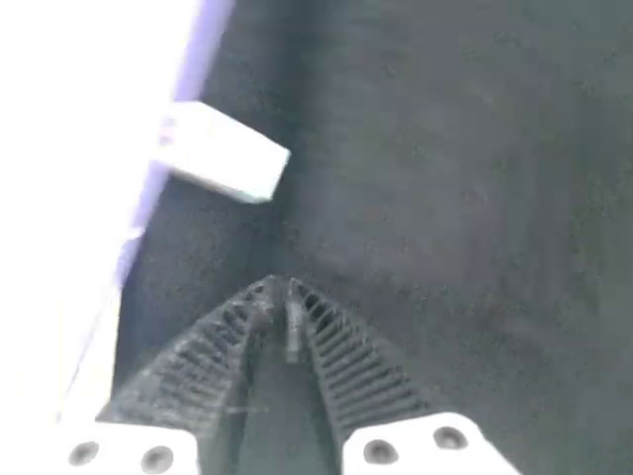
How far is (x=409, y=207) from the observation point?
0.165 meters

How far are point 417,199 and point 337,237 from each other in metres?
0.033

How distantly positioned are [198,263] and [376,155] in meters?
0.075

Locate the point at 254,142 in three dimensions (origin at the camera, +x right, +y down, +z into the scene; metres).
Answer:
(-0.020, -0.032, 0.162)

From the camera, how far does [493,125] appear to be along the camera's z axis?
16.4cm

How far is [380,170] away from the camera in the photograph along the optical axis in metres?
0.165

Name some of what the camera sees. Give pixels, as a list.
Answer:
- white eraser (225, 154)

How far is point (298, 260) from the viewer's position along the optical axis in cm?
16.1

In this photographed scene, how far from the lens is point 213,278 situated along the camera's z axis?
6.19 inches

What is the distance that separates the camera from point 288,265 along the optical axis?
0.160 meters

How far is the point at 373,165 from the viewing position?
165mm

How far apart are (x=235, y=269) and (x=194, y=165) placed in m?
0.039

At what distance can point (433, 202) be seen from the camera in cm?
16.4

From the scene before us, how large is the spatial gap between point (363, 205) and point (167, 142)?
7.3 centimetres

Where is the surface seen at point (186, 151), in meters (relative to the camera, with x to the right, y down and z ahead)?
(-0.043, -0.028, 0.156)
